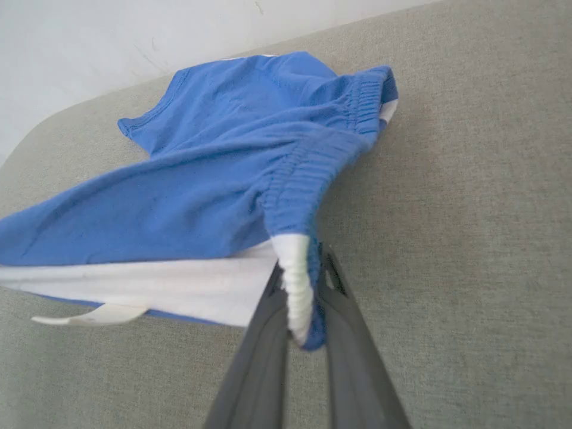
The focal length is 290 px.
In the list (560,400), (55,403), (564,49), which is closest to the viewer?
(560,400)

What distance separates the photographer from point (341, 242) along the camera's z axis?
0.190 m

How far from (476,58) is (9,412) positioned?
503 mm

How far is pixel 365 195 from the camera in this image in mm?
199

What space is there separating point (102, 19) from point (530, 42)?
0.648m

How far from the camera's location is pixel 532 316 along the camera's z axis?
136mm

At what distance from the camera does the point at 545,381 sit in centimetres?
12.4

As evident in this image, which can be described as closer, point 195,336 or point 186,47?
point 195,336

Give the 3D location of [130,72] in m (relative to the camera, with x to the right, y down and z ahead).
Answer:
(-0.327, -0.298, 0.628)

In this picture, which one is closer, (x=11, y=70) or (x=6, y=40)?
(x=6, y=40)

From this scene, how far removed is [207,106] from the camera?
313 millimetres

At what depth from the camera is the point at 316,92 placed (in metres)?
0.222

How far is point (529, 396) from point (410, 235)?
3.80 inches

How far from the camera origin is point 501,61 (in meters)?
0.213

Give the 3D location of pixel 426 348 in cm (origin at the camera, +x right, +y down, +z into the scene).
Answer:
(7.4, 7.1, 14.9)

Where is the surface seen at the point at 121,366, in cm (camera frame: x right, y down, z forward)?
(-12.3, 11.4, 22.4)

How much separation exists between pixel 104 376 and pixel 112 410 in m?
0.025

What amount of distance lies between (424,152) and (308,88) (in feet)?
0.335

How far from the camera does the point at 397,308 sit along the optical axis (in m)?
0.162

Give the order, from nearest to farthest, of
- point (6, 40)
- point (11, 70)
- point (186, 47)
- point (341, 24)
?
point (341, 24) → point (186, 47) → point (6, 40) → point (11, 70)

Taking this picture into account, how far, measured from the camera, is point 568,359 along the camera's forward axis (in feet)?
0.406

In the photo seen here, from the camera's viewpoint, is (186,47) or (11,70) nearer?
(186,47)

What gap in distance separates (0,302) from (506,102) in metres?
0.504
